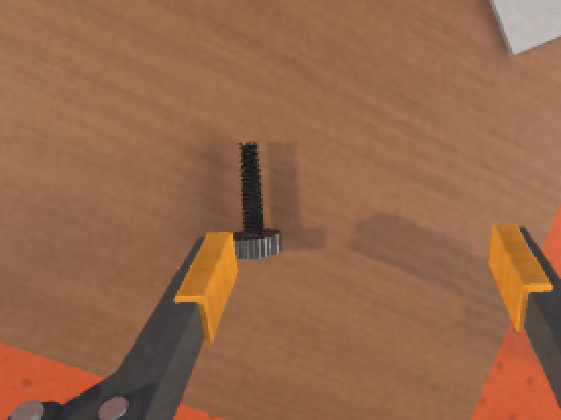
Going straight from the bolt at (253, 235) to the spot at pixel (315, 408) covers 75mm.
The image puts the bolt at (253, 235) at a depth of 177mm.
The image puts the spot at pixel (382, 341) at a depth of 196mm.
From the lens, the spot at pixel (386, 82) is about 180mm away.
